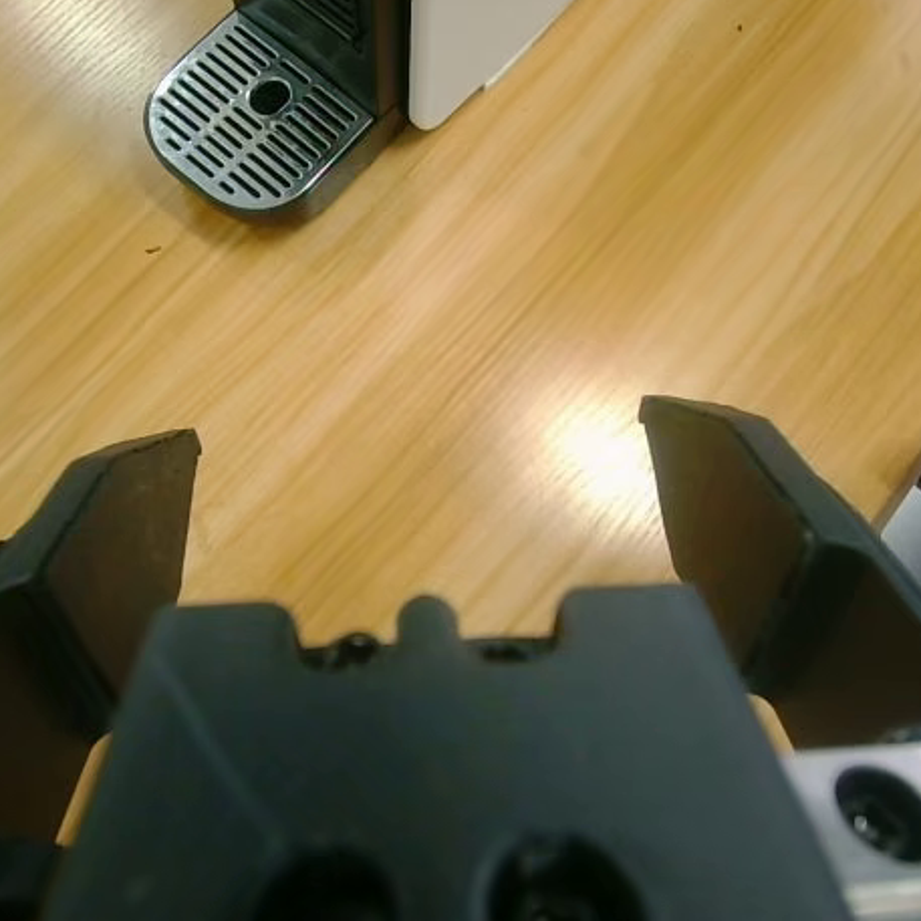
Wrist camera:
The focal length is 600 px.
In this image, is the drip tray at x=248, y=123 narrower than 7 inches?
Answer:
Yep.
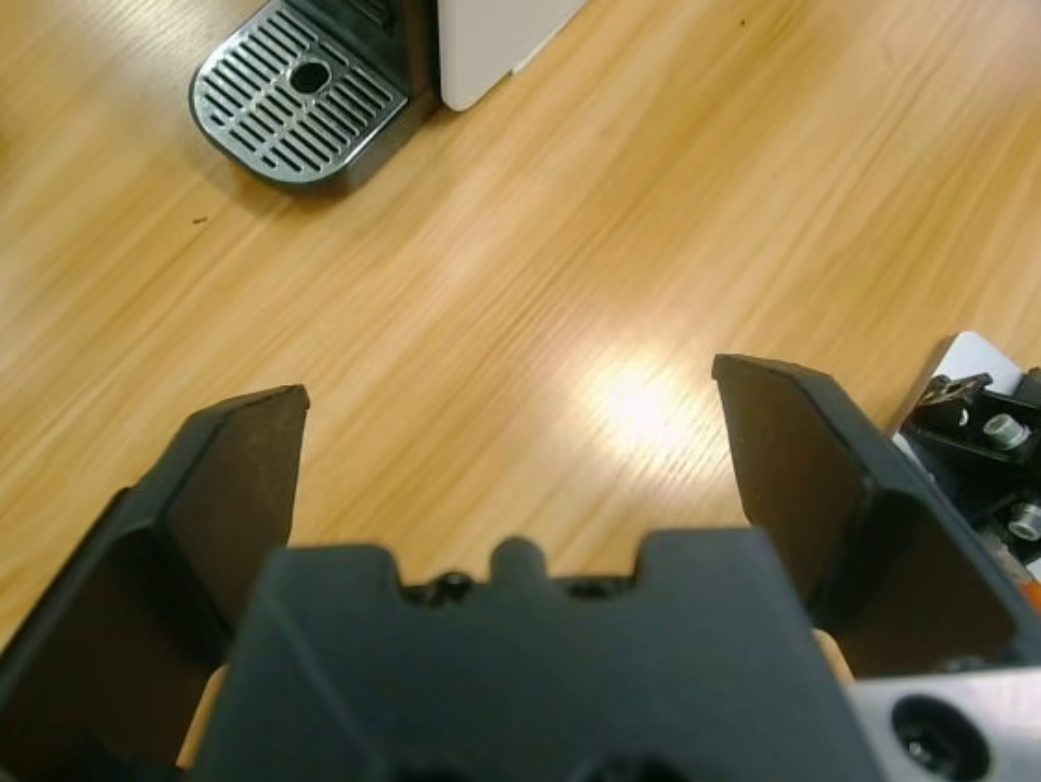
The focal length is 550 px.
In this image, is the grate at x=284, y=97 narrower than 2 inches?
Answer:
Nope.
